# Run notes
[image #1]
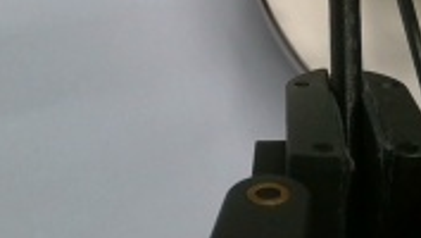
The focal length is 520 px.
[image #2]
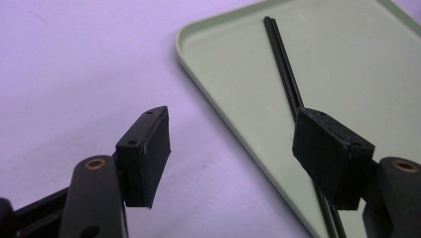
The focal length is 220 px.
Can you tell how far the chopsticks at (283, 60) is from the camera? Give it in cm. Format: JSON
{"estimate_cm": 22.3}

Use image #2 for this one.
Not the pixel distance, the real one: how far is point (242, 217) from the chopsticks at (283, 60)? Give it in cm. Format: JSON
{"estimate_cm": 15.8}

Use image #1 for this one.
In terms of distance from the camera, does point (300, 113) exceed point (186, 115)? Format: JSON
{"estimate": false}

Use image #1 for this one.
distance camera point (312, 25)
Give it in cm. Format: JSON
{"estimate_cm": 21.5}

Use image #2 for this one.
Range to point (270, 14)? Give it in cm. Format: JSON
{"estimate_cm": 25.7}

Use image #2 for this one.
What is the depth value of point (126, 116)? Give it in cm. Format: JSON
{"estimate_cm": 16.3}

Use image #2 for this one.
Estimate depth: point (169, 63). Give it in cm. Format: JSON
{"estimate_cm": 19.4}

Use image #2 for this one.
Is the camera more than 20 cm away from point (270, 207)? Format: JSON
{"estimate": false}

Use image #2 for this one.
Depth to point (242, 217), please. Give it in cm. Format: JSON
{"estimate_cm": 15.1}

